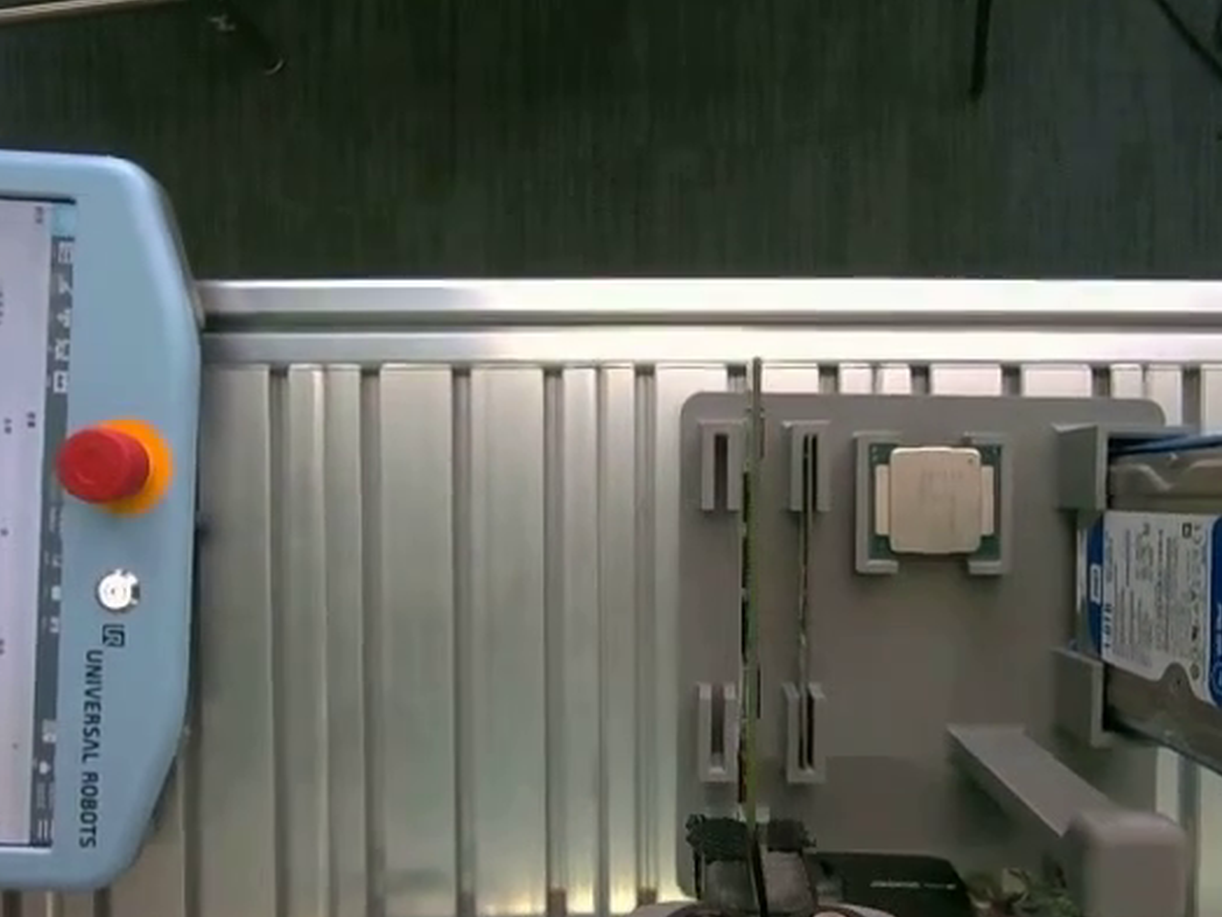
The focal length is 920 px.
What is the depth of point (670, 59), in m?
1.238
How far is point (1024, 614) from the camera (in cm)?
39.3
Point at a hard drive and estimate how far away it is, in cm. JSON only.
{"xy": [1192, 612], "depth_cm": 29.8}
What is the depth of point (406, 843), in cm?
39.7
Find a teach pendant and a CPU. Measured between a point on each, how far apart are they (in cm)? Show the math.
Teach pendant: pixel (66, 498), depth ≈ 36.4 cm
CPU: pixel (933, 502), depth ≈ 37.8 cm
Difference in the image plane ≈ 35.0 cm
Depth difference = 37.8 - 36.4 = 1.4 cm
Distance = √(difference in the image plane² + depth difference²) = √(35.0² + 1.4²) = 35.0 cm
